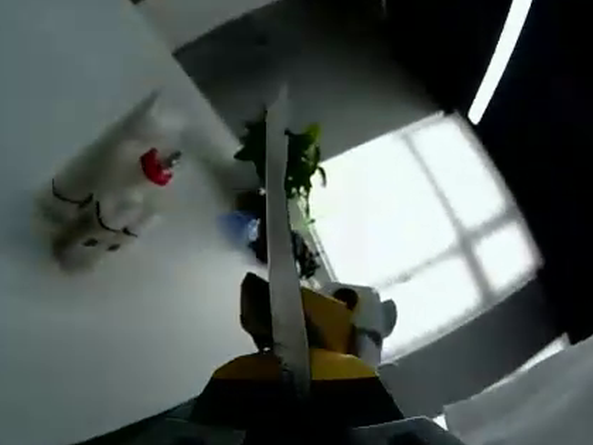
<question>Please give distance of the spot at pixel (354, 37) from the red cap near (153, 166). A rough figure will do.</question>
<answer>11 feet</answer>
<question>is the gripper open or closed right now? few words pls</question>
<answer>Can't tell for sure</answer>
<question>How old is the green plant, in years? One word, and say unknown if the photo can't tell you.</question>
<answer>Unknown</answer>
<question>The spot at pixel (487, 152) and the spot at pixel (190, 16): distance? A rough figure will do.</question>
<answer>10 feet</answer>
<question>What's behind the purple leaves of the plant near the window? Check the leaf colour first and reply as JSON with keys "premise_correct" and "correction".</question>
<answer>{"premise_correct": false, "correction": "The plant's leaves are green, not purple."}</answer>
